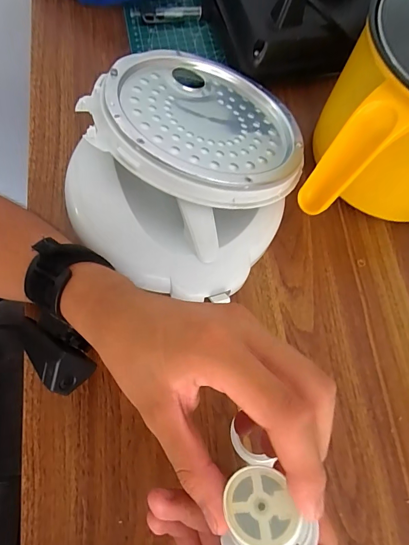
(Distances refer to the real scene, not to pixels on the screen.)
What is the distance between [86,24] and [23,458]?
48.2 cm

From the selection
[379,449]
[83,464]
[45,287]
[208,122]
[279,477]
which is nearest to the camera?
[279,477]

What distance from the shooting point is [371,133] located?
0.909ft

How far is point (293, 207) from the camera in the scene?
0.358 m

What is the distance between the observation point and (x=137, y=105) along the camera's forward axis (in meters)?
0.314

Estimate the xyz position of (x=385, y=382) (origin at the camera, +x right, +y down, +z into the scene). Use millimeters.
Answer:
(149, 95, 312)

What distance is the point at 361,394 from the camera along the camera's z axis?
306mm

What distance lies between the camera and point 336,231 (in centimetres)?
36.5

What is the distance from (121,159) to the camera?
282mm

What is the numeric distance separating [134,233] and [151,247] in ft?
0.059

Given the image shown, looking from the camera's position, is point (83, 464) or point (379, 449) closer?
point (83, 464)

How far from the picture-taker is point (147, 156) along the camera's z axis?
27.5cm

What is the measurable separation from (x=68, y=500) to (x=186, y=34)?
0.501 metres

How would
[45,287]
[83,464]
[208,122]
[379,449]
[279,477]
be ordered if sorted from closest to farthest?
[279,477]
[45,287]
[83,464]
[379,449]
[208,122]

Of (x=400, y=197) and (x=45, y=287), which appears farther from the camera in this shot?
(x=400, y=197)

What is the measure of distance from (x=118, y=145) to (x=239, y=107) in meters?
0.142

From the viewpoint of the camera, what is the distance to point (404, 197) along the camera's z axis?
33.4 cm

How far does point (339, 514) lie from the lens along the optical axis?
26.5cm

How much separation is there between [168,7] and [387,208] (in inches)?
13.44

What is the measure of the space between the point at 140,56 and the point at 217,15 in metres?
0.159

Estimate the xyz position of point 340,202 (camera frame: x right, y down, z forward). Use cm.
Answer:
(12.6, -6.3, 37.1)

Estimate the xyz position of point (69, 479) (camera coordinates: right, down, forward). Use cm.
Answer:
(-10.3, 15.7, 24.2)

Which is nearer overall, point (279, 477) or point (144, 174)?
point (279, 477)
